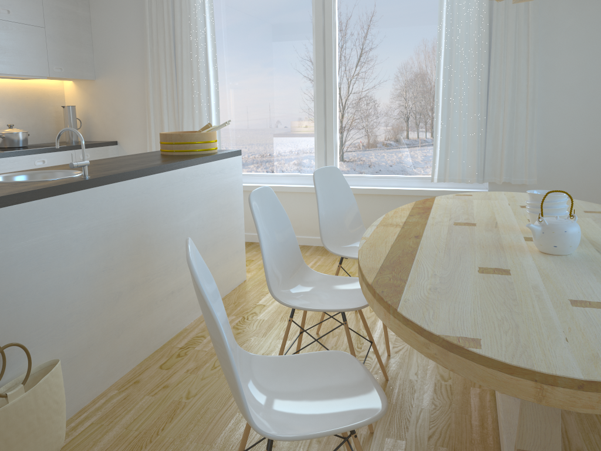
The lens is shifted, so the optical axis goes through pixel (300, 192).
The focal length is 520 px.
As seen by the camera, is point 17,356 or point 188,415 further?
point 188,415

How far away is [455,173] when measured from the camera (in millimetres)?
4123

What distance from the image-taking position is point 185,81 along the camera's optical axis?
4.73m

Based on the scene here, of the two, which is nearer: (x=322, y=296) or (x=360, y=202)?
(x=322, y=296)

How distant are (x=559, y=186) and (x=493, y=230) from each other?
2307 mm

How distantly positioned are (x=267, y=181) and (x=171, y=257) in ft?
6.83

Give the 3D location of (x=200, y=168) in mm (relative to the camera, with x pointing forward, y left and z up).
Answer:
(3100, 597, 142)

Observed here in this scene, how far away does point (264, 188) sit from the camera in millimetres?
2225

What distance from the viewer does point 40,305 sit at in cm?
195

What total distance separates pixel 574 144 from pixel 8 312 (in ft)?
12.6

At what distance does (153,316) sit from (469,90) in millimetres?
2849

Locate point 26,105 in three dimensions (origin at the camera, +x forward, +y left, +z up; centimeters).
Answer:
(482, 254, 81)

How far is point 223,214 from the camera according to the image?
342cm

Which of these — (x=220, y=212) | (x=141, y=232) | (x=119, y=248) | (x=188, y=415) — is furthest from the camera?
(x=220, y=212)

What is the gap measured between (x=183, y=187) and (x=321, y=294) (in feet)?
3.73

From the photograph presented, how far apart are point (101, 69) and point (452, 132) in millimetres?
3384

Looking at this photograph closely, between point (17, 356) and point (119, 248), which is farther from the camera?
point (119, 248)

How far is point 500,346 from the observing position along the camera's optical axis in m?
1.07

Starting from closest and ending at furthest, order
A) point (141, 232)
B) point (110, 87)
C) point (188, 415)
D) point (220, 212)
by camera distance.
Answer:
point (188, 415)
point (141, 232)
point (220, 212)
point (110, 87)

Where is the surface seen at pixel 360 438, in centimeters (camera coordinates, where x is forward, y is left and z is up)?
(194, -22, -92)

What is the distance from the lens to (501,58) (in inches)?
155

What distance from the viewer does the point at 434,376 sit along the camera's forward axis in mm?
2382

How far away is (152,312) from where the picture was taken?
2.66m
